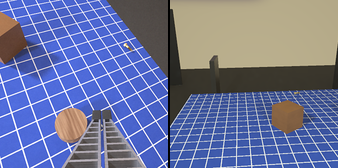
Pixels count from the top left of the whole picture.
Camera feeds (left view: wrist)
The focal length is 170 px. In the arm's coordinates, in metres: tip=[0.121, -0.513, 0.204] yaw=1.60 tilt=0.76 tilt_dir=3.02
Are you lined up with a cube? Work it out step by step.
Cube: at (2, 36)
Going straight down, the gripper lands at: (91, 139)
Error right in the picture ≈ -0.151 m
Error up in the picture ≈ 0.152 m
Picture right, in the arm's axes = (cos(yaw), sin(yaw)) = (cos(1.60), sin(1.60)) = (-0.029, 1.000)
Picture up, in the arm's axes = (-sin(yaw), cos(yaw)) = (-1.000, -0.029)
Move = error right * picture right + error up * picture up = -0.151 * (-0.029, 1.000) + 0.152 * (-1.000, -0.029) = (-0.148, -0.155) m
Goal = tip + move = (0.121, -0.513) + (-0.148, -0.155) = (-0.027, -0.668) m
Distance to move = sqrt((-0.148)^2 + (-0.155)^2) = 0.214 m
Lined up (within 0.02 m)? 0.214 >= 0.02, so no
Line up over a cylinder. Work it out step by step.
Cylinder: at (70, 125)
Going straight down, the gripper lands at: (91, 139)
Error right in the picture ≈ -0.032 m
Error up in the picture ≈ 0.015 m
Picture right, in the arm's axes = (cos(yaw), sin(yaw)) = (cos(1.60), sin(1.60)) = (-0.029, 1.000)
Picture up, in the arm's axes = (-sin(yaw), cos(yaw)) = (-1.000, -0.029)
Move = error right * picture right + error up * picture up = -0.032 * (-0.029, 1.000) + 0.015 * (-1.000, -0.029) = (-0.014, -0.032) m
Goal = tip + move = (0.121, -0.513) + (-0.014, -0.032) = (0.107, -0.545) m
Distance to move = sqrt((-0.014)^2 + (-0.032)^2) = 0.035 m
Lined up before the move (within 0.02 m)? 0.035 >= 0.02, so no
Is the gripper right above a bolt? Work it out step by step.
Bolt: at (127, 46)
Going straight down, the gripper lands at: (91, 139)
Error right in the picture ≈ 0.080 m
Error up in the picture ≈ 0.196 m
Picture right, in the arm's axes = (cos(yaw), sin(yaw)) = (cos(1.60), sin(1.60)) = (-0.029, 1.000)
Picture up, in the arm's axes = (-sin(yaw), cos(yaw)) = (-1.000, -0.029)
Move = error right * picture right + error up * picture up = 0.080 * (-0.029, 1.000) + 0.196 * (-1.000, -0.029) = (-0.198, 0.074) m
Goal = tip + move = (0.121, -0.513) + (-0.198, 0.074) = (-0.077, -0.439) m
Distance to move = sqrt((-0.198)^2 + 0.074^2) = 0.211 m
Lined up (within 0.02 m)? 0.211 >= 0.02, so no
